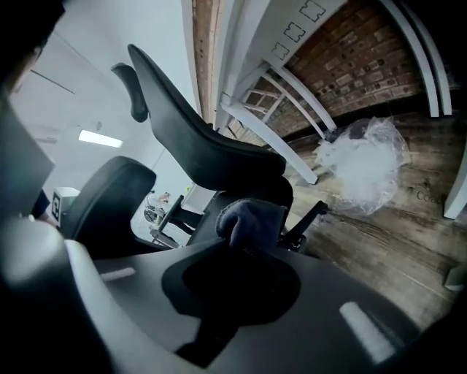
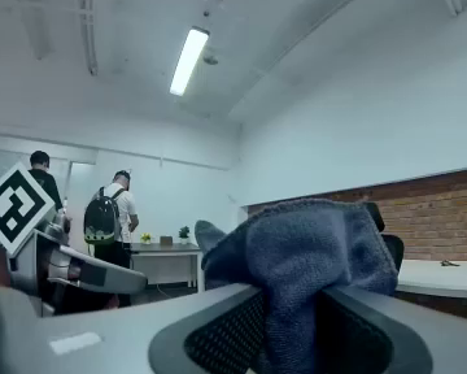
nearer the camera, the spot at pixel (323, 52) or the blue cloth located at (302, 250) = blue cloth located at (302, 250)
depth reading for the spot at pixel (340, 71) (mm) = 1703
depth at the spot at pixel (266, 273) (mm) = 95
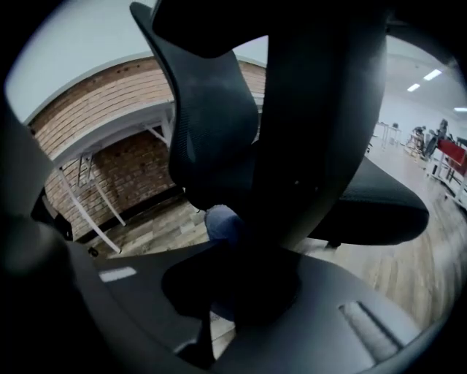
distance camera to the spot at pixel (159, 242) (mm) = 609
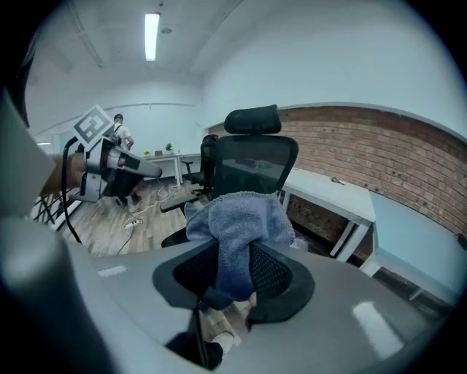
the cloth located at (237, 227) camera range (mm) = 97
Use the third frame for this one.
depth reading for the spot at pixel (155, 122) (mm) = 596
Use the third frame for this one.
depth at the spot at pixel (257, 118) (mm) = 458
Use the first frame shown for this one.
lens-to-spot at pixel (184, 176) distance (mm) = 2993
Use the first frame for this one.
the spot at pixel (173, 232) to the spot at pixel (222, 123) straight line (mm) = 3927
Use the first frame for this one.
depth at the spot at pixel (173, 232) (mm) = 3390
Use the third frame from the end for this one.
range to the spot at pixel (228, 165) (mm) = 3730
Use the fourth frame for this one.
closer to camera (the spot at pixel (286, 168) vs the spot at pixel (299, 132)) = spot at pixel (286, 168)
